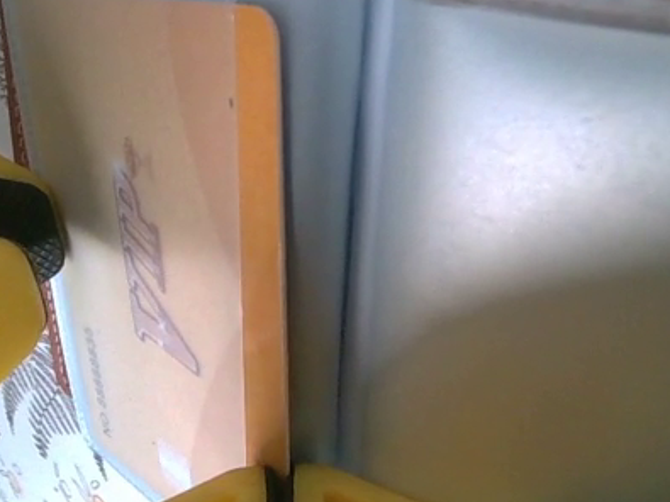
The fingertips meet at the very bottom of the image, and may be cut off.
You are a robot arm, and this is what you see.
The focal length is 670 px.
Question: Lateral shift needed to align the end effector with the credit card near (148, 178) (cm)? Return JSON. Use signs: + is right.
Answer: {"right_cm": -1.8}

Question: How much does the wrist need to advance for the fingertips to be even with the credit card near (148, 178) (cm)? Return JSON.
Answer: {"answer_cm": 1.5}

